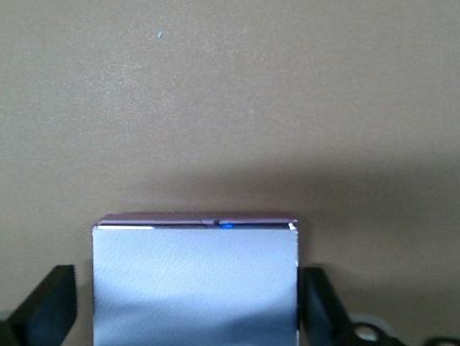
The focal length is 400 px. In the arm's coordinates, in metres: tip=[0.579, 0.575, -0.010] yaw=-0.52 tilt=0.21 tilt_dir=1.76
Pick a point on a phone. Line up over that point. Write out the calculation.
Phone: at (194, 296)
Spot straight below the gripper: (193, 278)
Offset right in the picture ≈ 0.006 m
Offset up in the picture ≈ 0.003 m
Picture right, in the arm's axes = (cos(yaw), sin(yaw)) = (cos(-0.52), sin(-0.52)) = (0.868, -0.497)
Picture up, in the arm's axes = (-sin(yaw), cos(yaw)) = (0.497, 0.868)
Move = offset right × picture right + offset up × picture up = 0.006 × (0.868, -0.497) + 0.003 × (0.497, 0.868) = (0.007, 0.000) m
Goal = tip + move = (0.579, 0.575) + (0.007, 0.000) = (0.586, 0.575) m
Distance to move = √(0.007² + 0.000²) = 0.007 m
Already lined up (within 0.02 m)? 0.007 < 0.02, so yes
